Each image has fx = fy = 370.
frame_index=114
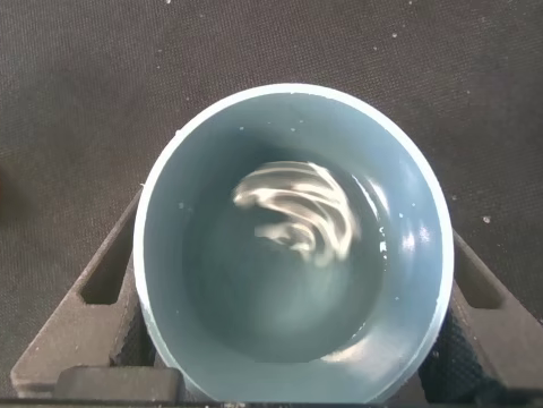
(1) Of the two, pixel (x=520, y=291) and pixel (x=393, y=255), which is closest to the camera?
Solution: Pixel (x=393, y=255).
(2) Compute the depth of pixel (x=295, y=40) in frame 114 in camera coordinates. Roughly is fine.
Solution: Approx. 8 in.
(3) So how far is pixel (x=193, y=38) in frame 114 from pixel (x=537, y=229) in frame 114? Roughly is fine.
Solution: Approx. 8 in.
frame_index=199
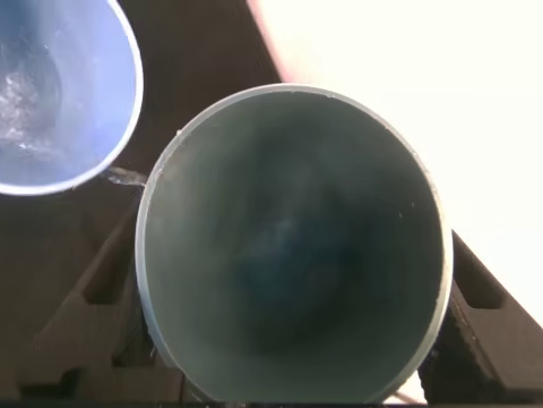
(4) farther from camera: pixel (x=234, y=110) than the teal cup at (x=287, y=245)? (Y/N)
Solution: N.
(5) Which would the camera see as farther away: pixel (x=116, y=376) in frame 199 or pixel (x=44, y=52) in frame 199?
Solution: Pixel (x=44, y=52) in frame 199.
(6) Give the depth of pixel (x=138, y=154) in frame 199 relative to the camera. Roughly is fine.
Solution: Approx. 10 in.
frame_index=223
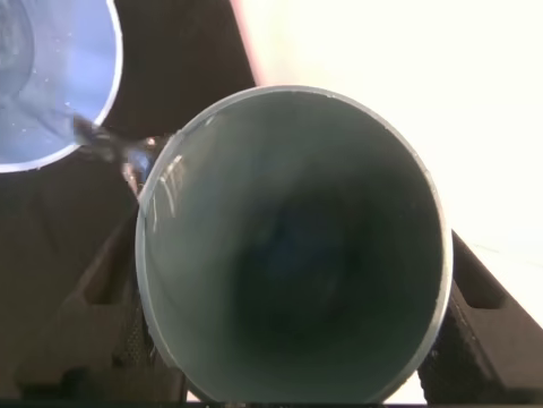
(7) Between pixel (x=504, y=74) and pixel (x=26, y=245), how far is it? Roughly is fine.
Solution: Approx. 14 in.
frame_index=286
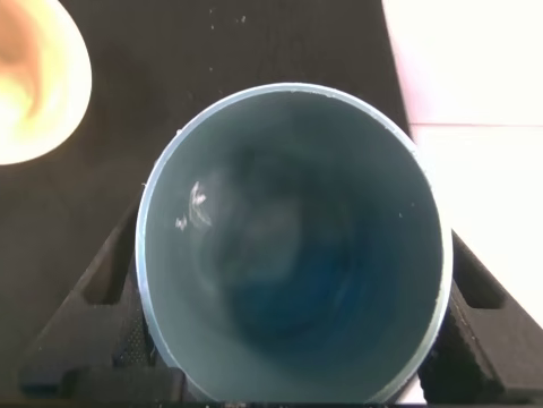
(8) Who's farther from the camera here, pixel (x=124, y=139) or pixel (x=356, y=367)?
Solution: Pixel (x=124, y=139).
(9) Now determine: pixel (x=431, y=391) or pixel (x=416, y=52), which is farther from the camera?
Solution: Pixel (x=416, y=52).
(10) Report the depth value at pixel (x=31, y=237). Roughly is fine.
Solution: Approx. 10 in.
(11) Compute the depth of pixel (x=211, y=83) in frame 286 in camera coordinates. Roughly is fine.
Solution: Approx. 12 in.
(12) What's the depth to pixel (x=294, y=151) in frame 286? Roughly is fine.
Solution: Approx. 4 in.
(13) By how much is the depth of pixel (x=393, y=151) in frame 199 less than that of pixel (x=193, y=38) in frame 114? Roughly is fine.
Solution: 4 in.
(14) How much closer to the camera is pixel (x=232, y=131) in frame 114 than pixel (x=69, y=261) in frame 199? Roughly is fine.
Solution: 5 in.
